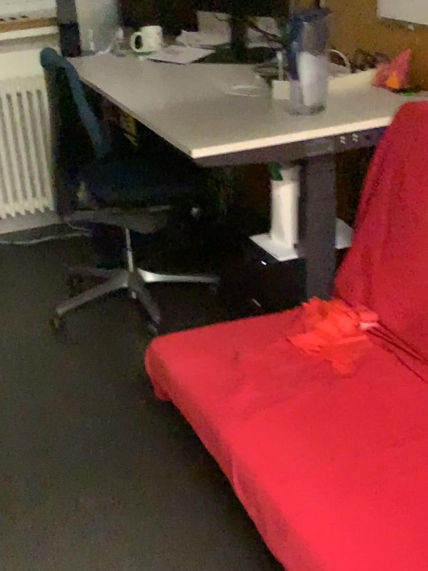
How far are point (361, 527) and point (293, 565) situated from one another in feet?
0.48

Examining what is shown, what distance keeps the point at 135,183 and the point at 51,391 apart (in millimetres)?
874

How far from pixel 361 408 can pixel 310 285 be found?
2.34 ft

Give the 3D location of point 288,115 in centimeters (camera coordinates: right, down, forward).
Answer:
(20, -46, 251)

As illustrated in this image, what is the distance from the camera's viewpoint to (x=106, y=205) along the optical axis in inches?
127

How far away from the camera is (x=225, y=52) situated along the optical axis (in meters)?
3.44

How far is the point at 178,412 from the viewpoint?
2.17 meters

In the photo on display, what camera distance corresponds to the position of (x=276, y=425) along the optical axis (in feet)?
6.37

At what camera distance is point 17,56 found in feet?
13.5

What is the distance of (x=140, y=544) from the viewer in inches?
86.4

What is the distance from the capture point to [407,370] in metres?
2.16

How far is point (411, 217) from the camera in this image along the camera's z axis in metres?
2.34

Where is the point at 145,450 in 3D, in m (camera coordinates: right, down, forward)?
(-0.20, 0.48, 2.57)

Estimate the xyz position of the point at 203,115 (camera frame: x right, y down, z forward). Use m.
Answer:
(-0.03, -0.48, 2.63)

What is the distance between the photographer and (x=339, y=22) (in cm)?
319
